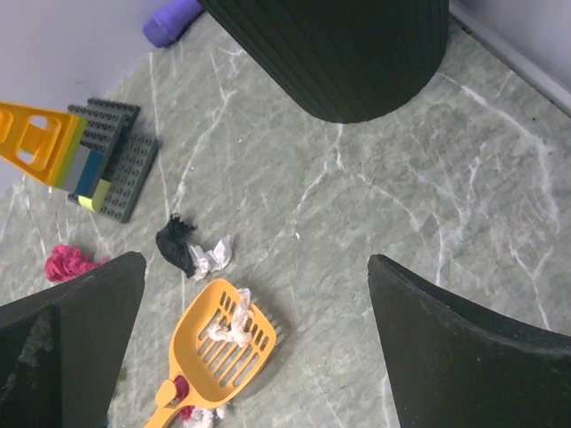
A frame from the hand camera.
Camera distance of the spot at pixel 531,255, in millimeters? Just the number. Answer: 322
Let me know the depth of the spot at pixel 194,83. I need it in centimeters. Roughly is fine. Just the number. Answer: 56
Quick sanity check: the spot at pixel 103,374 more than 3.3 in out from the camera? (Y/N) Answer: Y
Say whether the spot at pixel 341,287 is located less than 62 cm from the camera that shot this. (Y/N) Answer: Y
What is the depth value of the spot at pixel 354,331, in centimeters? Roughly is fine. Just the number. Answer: 36
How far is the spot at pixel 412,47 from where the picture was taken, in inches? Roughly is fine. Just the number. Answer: 13
